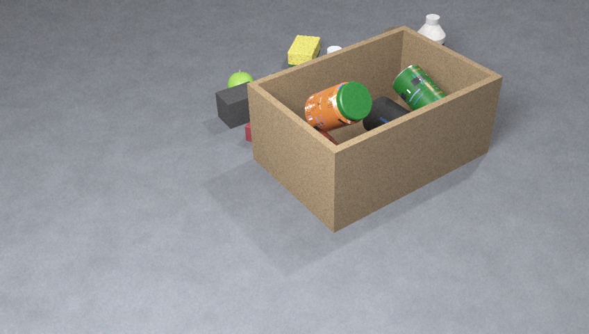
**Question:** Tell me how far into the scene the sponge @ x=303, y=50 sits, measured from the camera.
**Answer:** roughly 1.52 metres

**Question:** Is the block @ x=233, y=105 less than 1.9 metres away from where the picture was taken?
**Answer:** yes

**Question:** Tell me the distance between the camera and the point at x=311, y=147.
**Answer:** roughly 1.04 metres

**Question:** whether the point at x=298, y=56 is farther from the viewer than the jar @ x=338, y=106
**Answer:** yes

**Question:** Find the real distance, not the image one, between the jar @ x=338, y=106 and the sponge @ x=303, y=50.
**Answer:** roughly 0.51 metres

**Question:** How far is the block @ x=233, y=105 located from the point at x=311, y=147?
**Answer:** roughly 0.33 metres

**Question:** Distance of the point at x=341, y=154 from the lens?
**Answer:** roughly 0.99 metres

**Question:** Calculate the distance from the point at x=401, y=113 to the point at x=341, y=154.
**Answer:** roughly 0.28 metres

